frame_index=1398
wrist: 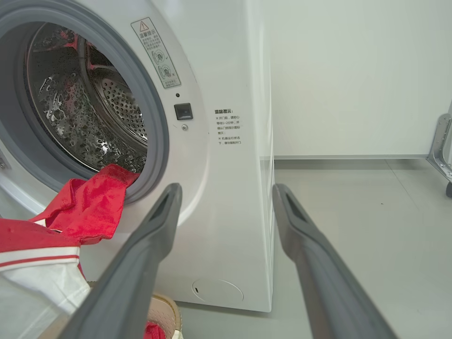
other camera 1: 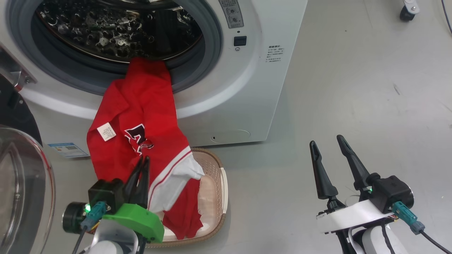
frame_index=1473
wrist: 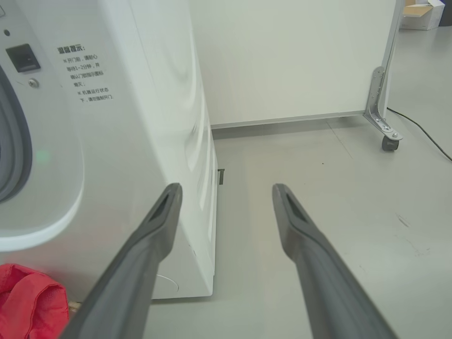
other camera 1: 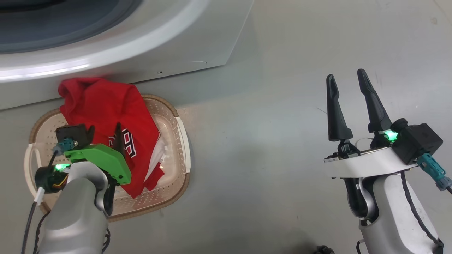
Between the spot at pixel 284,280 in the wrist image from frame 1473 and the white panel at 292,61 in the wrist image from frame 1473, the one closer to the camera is the spot at pixel 284,280 in the wrist image from frame 1473.
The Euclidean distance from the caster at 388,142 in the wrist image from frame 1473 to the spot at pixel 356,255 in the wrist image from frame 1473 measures 47.4 centimeters.
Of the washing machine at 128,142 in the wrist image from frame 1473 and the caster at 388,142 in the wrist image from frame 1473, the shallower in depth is the washing machine.
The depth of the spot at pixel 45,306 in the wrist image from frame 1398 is 23.7 centimeters.
